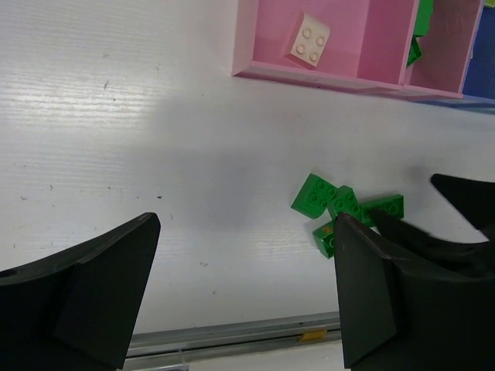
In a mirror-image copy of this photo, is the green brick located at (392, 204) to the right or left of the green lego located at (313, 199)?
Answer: left
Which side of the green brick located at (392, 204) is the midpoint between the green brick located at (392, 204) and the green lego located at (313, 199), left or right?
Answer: left
